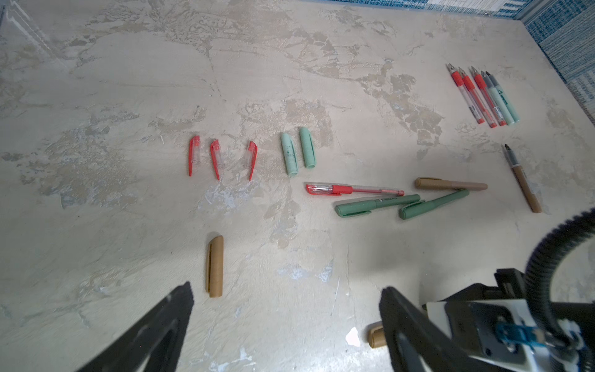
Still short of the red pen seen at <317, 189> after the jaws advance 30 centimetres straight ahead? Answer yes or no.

no

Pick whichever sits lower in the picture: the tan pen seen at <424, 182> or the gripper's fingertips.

the gripper's fingertips

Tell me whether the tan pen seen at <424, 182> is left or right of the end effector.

right

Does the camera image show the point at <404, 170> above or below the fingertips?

above

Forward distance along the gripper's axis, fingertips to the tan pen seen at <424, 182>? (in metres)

0.217 metres

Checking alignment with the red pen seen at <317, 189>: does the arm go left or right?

right

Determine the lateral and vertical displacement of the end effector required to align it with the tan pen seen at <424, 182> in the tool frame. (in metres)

0.215 metres to the right; 0.058 metres down

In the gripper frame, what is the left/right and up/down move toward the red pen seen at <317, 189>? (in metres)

0.045 metres to the right; 0.049 metres down

